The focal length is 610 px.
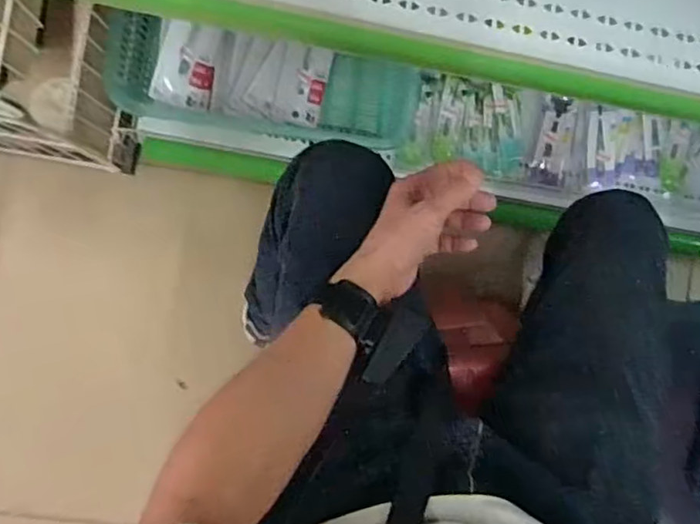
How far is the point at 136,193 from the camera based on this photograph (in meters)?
0.994

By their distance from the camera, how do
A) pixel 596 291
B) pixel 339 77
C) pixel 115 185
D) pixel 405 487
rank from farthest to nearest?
pixel 115 185 → pixel 339 77 → pixel 596 291 → pixel 405 487

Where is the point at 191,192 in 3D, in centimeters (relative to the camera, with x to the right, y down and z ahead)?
(-24.8, -11.1, 101.0)

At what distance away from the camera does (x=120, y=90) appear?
84.6cm

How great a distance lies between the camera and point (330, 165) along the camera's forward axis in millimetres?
622

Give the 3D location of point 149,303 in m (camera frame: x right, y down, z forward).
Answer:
(-0.308, 0.067, 0.997)

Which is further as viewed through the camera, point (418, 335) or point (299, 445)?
point (418, 335)

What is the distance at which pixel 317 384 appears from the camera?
1.559 ft

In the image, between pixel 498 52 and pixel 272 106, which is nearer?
pixel 498 52

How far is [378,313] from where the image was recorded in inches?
19.75

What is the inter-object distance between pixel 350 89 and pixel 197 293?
1.356ft

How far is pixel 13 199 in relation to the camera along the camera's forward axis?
1.025 metres

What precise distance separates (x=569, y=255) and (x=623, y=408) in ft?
0.624

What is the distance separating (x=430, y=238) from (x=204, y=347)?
62.4 centimetres

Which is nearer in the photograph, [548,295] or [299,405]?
[299,405]

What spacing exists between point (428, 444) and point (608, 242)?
1.155ft

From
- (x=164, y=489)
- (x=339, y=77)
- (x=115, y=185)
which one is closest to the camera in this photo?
(x=164, y=489)

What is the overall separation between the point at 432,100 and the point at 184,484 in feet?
2.139

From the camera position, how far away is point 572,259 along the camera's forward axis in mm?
697

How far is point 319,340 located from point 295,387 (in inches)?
1.56

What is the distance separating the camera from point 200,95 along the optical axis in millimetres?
891

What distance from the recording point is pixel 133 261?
0.997 m

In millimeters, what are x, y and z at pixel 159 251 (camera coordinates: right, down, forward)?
(-295, -16, 1003)
